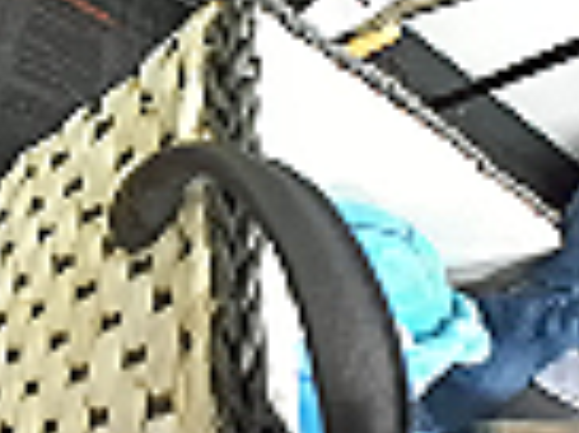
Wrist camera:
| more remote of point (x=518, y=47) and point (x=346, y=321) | Point (x=518, y=47). |
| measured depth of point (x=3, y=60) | 70.0 centimetres. |
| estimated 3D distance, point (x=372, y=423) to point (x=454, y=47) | 144.6 centimetres. |
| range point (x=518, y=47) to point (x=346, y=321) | 148.1 centimetres. |
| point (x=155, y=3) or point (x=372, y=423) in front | Point (x=372, y=423). |
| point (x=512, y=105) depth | 161.2 centimetres. |
